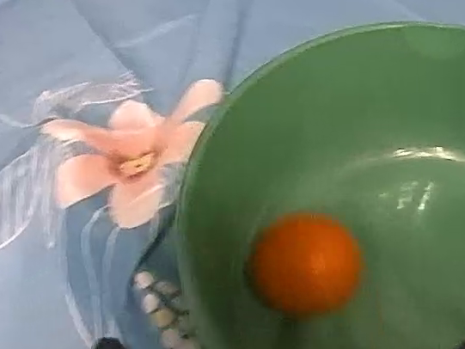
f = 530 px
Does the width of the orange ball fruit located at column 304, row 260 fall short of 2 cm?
no
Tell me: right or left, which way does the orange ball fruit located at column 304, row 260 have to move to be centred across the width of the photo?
left
